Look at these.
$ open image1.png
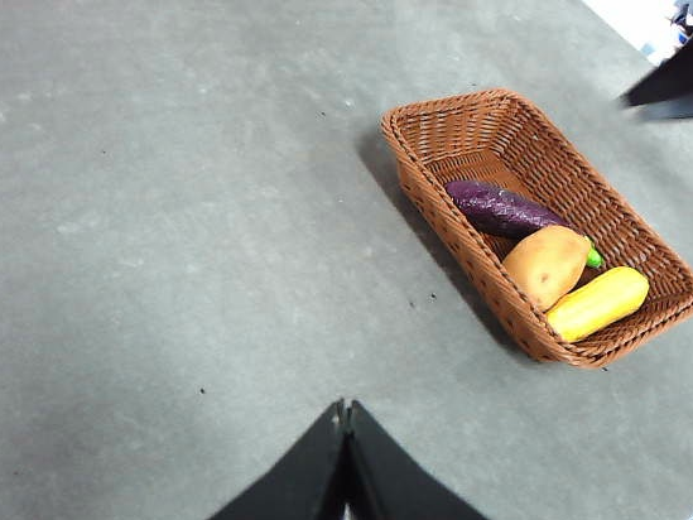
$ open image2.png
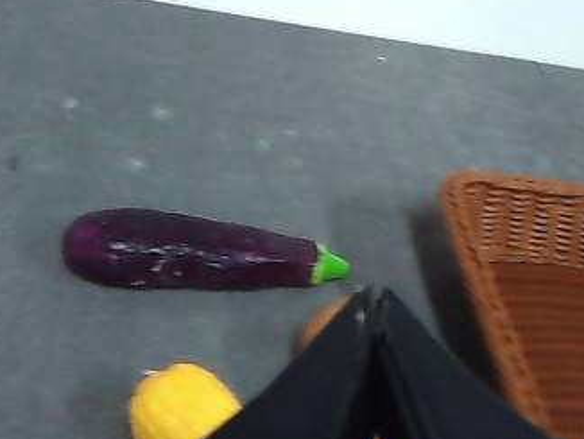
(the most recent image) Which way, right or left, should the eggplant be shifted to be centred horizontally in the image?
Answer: right
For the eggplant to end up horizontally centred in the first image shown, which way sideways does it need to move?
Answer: left
